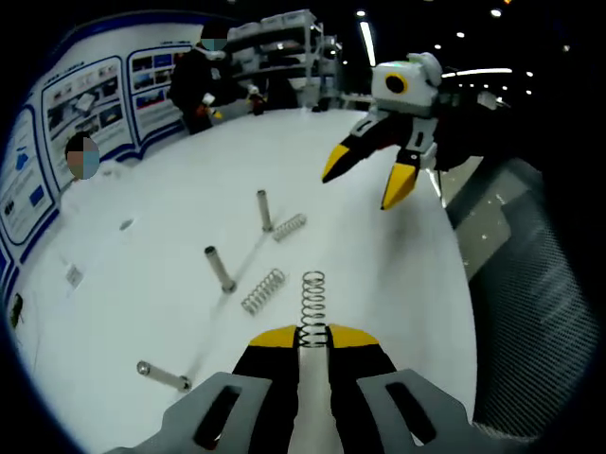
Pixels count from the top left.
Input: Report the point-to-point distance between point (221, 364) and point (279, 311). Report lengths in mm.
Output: ~76 mm.
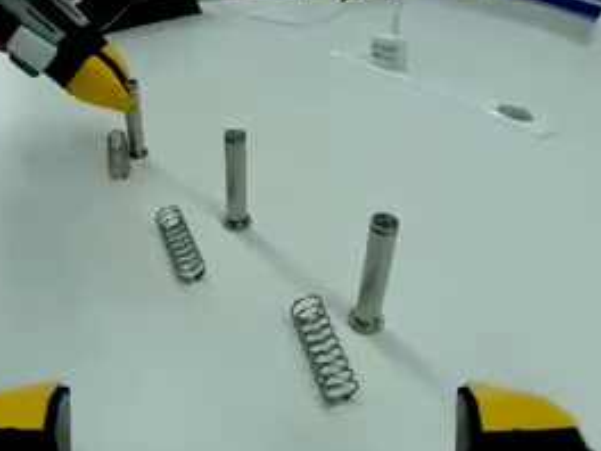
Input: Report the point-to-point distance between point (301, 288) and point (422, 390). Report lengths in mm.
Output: ~79 mm.
